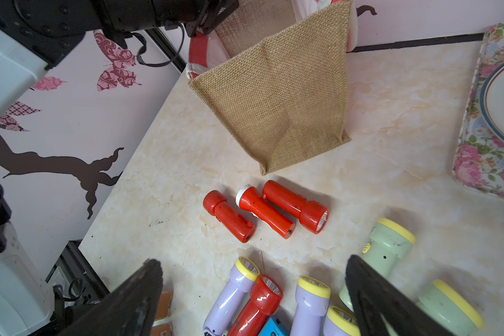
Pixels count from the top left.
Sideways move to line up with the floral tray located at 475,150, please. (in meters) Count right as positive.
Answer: 0.330
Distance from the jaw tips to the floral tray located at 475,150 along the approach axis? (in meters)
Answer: 0.198
